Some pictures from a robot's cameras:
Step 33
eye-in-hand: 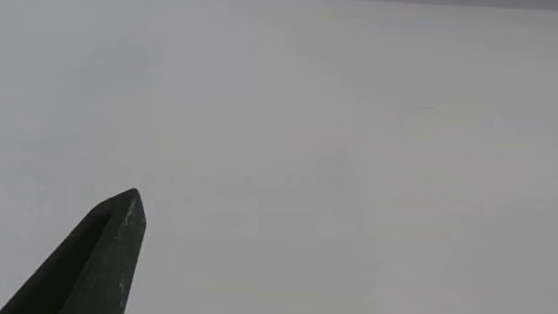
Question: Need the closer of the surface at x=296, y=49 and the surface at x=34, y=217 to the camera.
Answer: The surface at x=34, y=217

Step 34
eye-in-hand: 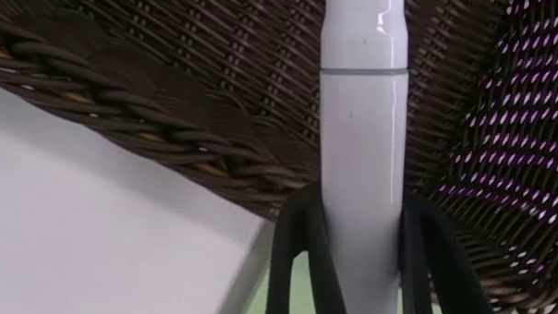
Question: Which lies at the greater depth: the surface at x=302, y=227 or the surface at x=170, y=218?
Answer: The surface at x=170, y=218

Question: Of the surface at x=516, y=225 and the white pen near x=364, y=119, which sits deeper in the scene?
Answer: The surface at x=516, y=225

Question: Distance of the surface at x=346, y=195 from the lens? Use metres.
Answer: 0.120 meters

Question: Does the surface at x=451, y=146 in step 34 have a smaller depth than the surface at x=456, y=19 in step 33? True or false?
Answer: True

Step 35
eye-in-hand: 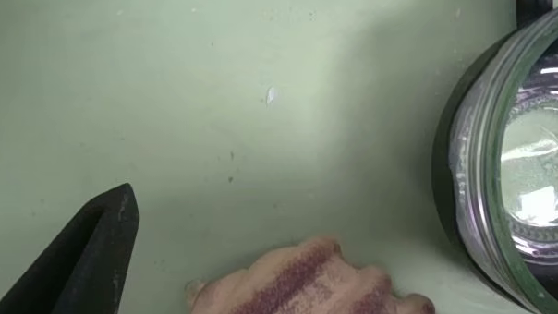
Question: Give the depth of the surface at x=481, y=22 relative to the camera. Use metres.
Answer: 0.171 meters

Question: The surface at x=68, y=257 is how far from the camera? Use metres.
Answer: 0.098 meters

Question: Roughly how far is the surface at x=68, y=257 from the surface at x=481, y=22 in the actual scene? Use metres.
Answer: 0.129 meters

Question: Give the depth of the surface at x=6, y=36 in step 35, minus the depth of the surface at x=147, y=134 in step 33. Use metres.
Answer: -0.131 meters

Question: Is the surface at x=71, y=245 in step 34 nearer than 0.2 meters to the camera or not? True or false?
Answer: False

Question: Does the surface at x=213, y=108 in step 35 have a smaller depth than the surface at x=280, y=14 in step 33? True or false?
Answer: True

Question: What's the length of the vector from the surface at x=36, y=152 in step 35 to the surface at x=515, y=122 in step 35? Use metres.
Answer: 0.132 meters

